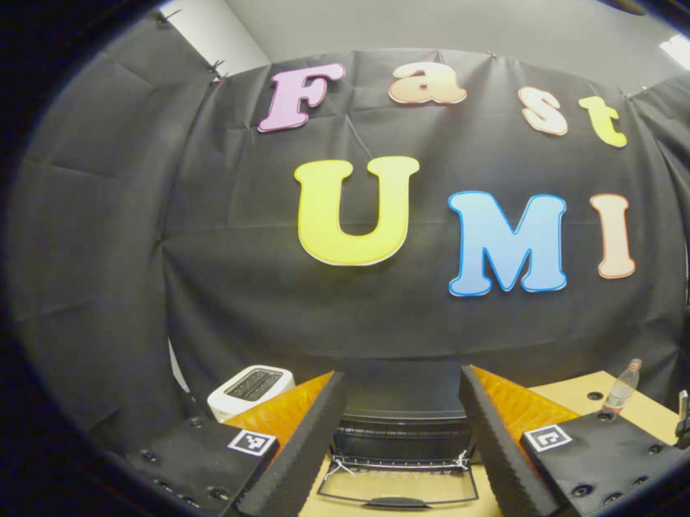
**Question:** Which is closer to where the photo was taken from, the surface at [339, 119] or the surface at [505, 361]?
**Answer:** The surface at [505, 361]

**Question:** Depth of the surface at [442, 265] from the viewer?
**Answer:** 64.7cm

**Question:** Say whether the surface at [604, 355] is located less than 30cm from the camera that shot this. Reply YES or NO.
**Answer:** NO

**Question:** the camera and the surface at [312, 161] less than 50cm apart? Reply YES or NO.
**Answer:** NO

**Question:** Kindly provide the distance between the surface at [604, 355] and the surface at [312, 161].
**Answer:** 121.8cm

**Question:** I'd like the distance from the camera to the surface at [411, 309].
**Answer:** 66.2cm

